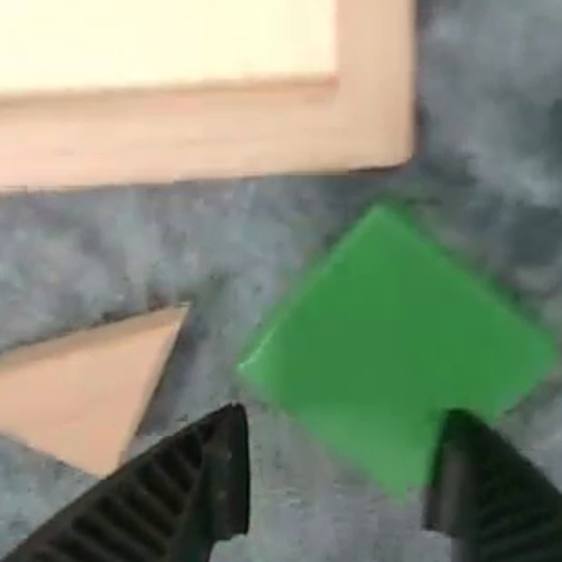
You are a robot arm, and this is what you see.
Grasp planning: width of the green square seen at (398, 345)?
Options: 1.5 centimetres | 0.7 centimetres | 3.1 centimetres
3.1 centimetres
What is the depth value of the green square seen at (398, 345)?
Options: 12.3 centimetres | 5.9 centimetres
12.3 centimetres
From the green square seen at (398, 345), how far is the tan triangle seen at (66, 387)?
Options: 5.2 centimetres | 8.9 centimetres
5.2 centimetres
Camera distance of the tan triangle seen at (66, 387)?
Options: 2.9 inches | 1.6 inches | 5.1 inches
5.1 inches
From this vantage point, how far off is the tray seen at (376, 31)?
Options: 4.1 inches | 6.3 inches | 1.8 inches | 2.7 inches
4.1 inches
